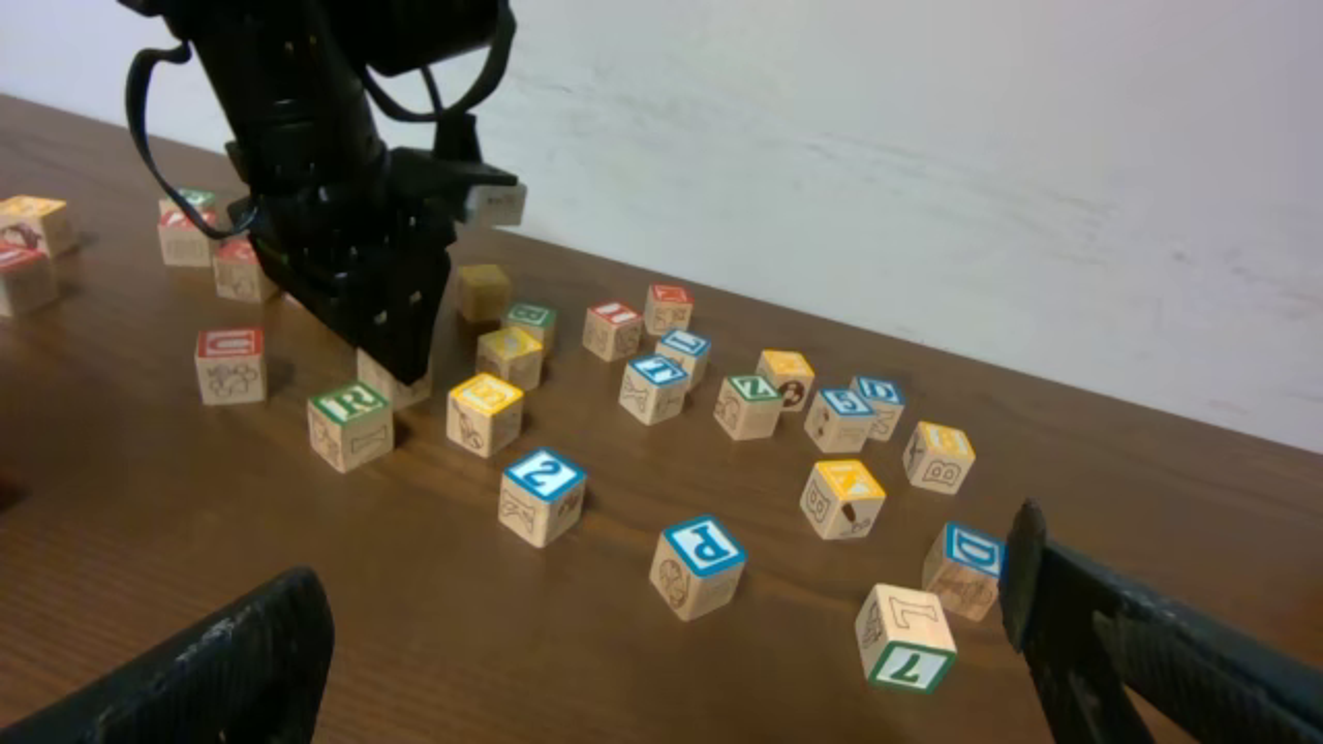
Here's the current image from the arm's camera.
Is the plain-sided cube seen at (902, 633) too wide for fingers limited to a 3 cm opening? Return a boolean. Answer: true
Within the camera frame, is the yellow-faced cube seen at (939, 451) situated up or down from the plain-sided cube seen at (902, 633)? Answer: up
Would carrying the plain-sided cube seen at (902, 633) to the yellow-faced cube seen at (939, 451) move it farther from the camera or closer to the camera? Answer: farther
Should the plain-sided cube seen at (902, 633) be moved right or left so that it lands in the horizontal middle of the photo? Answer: left
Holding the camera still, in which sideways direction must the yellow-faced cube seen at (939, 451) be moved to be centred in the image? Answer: left
